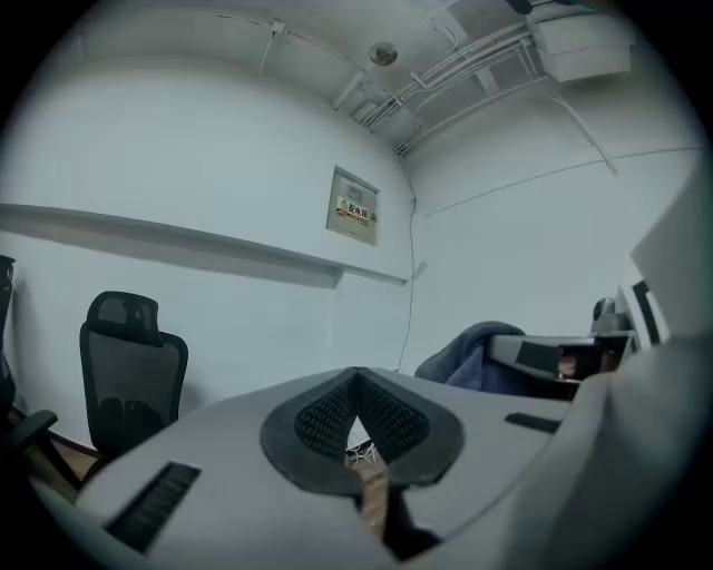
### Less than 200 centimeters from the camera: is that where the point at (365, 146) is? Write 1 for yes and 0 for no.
1

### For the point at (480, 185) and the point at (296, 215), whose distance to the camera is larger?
point at (480, 185)

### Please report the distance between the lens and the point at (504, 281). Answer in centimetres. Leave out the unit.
95.4

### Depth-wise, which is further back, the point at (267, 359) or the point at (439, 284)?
point at (439, 284)

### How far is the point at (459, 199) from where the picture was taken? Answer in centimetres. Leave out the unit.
125.2

